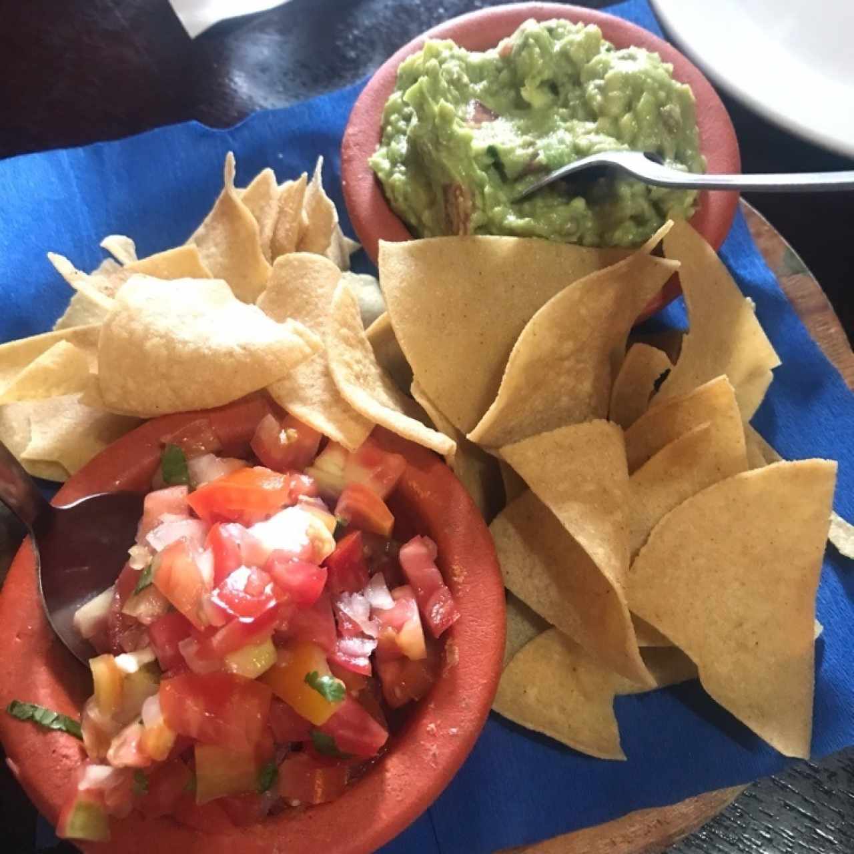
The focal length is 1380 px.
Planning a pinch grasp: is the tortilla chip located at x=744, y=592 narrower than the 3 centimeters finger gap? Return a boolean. False
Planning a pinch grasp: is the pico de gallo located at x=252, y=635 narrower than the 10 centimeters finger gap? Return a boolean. True
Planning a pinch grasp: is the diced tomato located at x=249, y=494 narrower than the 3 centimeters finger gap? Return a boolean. True
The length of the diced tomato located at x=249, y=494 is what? 3 centimeters.
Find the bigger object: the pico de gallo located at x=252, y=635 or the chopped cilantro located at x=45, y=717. The pico de gallo.
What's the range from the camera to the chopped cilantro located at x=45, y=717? 30 centimeters.
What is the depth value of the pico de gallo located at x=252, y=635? 29 centimeters.
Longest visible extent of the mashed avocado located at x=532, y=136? 8 centimeters.
